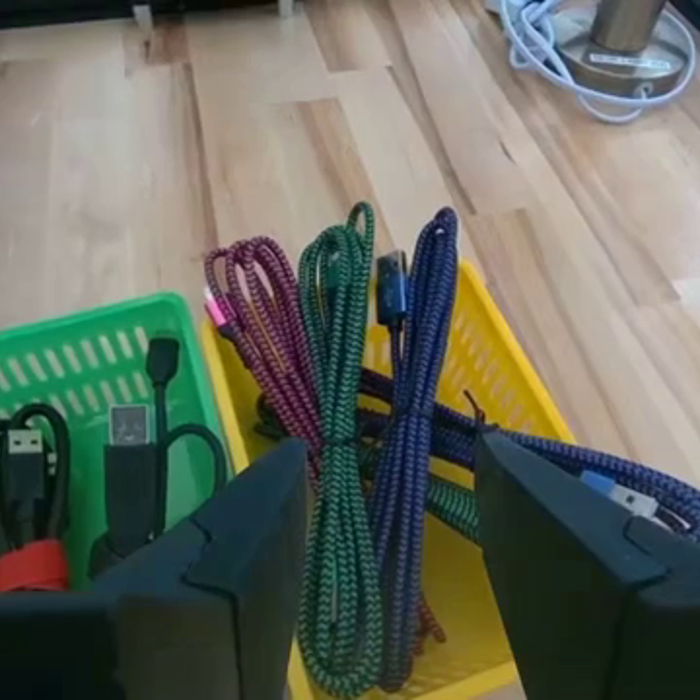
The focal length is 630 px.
1. which direction does the yellow basket at 465,667 need to go to line up with the gripper, right or left as seen in the picture? Format: JSON
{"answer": "left"}
2. Would translating the gripper in the image's +x direction increase its horizontal distance from the green basket at 63,362? Format: JSON
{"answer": true}
3. gripper goes 40 millimetres forward, fingertips short of the yellow basket at 465,667? Format: JSON
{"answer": true}
